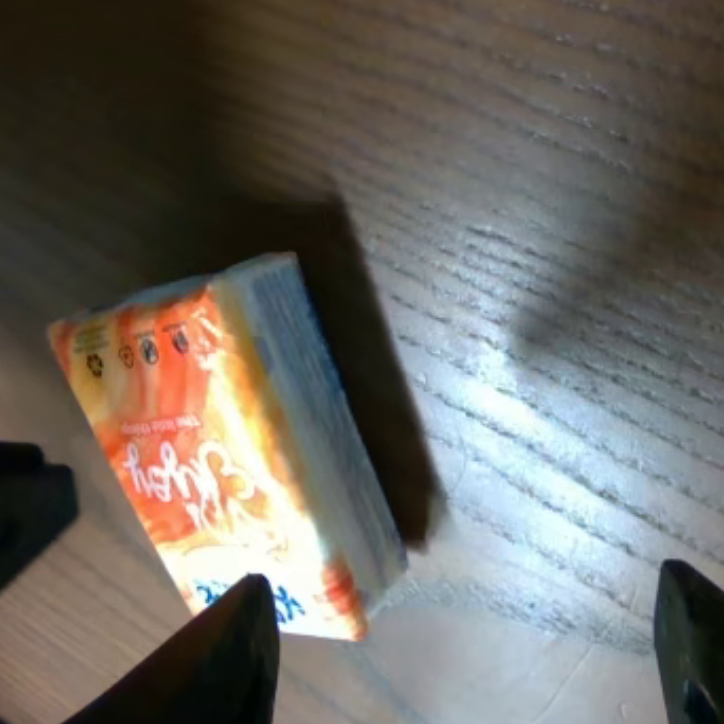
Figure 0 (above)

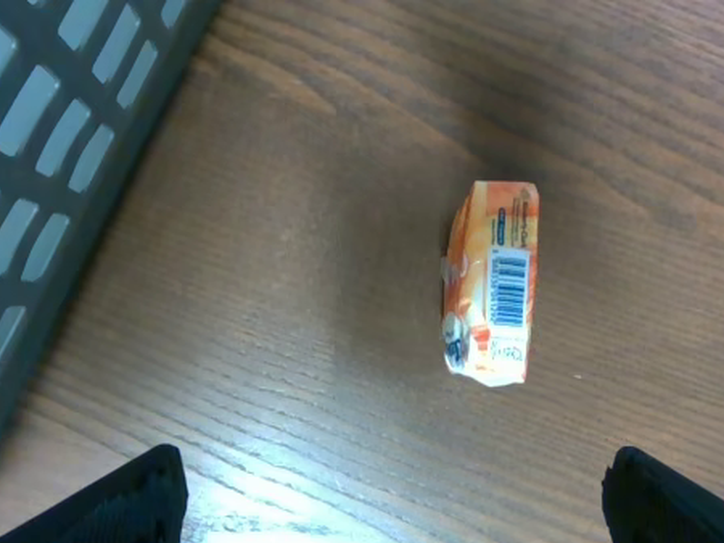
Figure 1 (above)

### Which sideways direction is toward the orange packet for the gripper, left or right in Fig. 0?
left

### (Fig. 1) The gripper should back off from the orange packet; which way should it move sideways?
left

